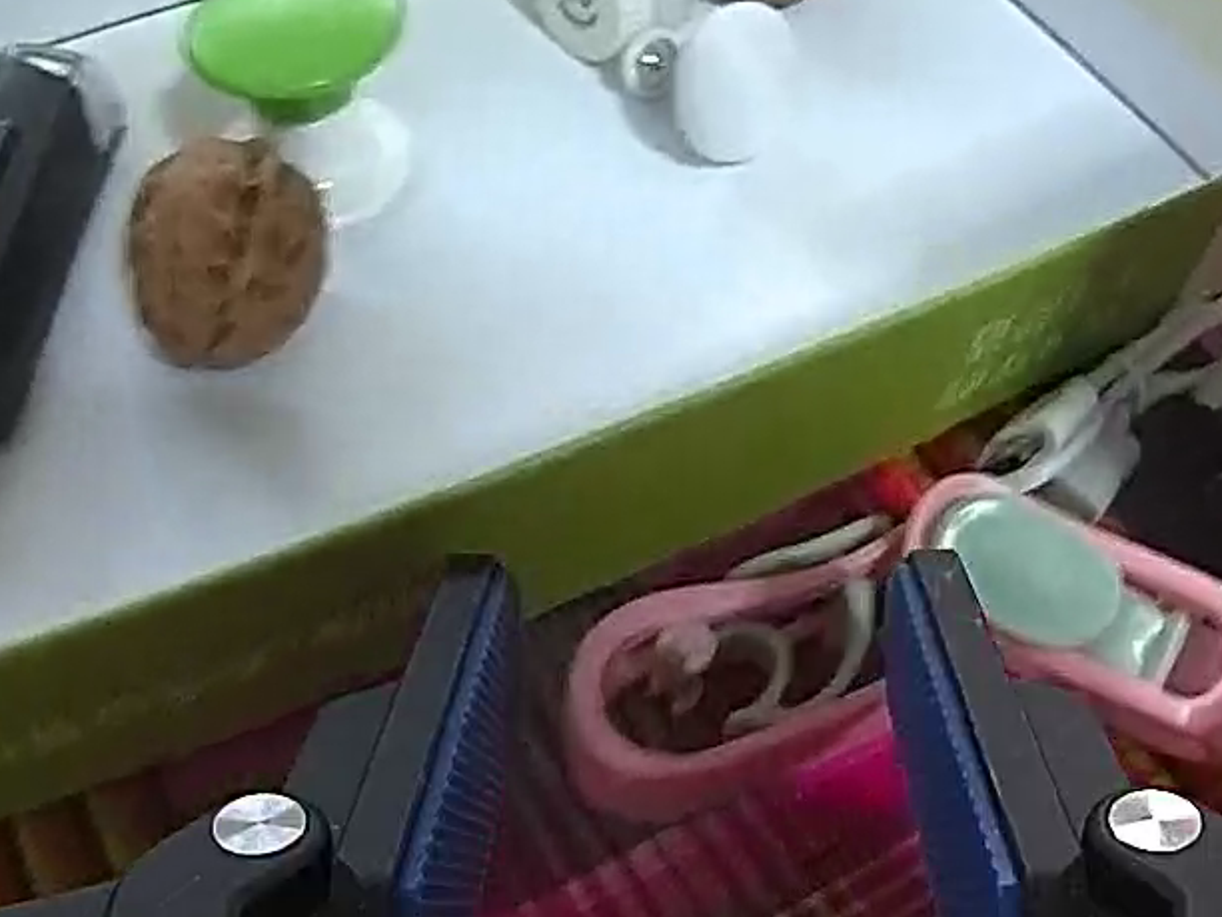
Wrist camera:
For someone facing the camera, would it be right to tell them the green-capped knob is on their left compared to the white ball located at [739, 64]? no
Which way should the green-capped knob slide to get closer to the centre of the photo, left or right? right
